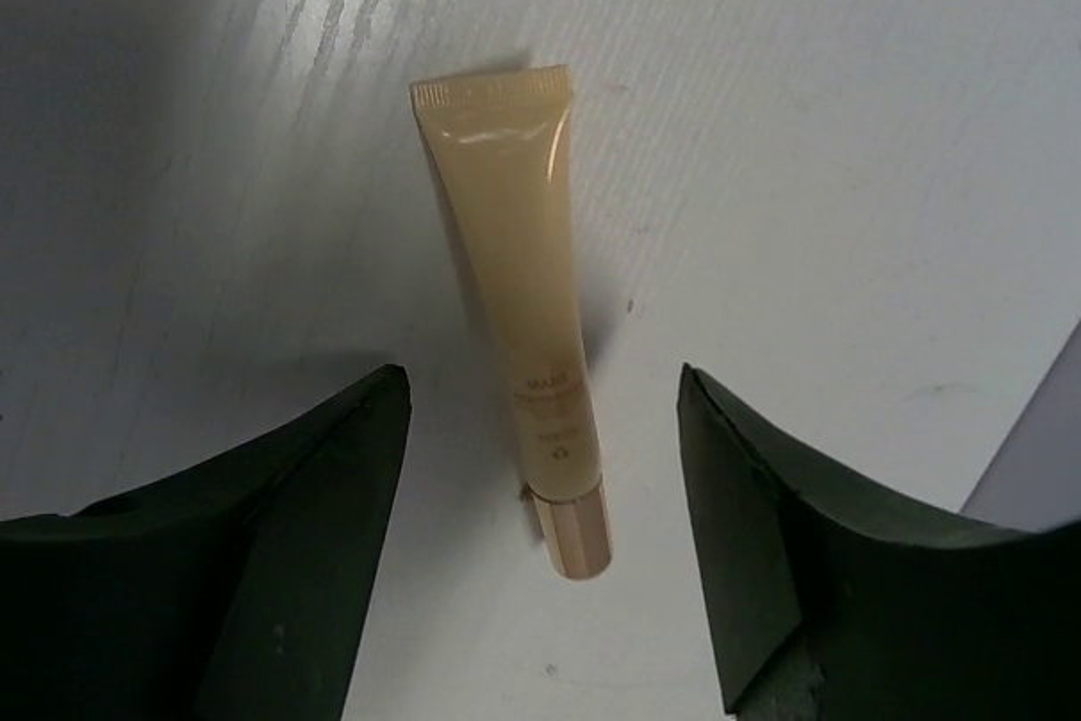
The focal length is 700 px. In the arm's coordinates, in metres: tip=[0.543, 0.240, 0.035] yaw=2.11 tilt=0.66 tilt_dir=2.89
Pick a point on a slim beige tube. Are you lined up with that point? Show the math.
Slim beige tube: at (519, 293)
Where the gripper would land if it went straight down: (541, 381)
Offset right in the image ≈ -0.004 m
Offset up in the image ≈ 0.021 m
Image right, in the arm's axes = (cos(yaw), sin(yaw)) = (cos(2.11), sin(2.11)) = (-0.513, 0.858)
Image up, in the arm's axes = (-sin(yaw), cos(yaw)) = (-0.858, -0.513)
Move = offset right * image right + offset up * image up = -0.004 * (-0.513, 0.858) + 0.021 * (-0.858, -0.513) = (-0.016, -0.014) m
Goal = tip + move = (0.543, 0.240) + (-0.016, -0.014) = (0.527, 0.226) m
Distance to move = sqrt((-0.016)^2 + (-0.014)^2) = 0.021 m
Lined up (within 0.02 m)? 0.021 >= 0.02, so no
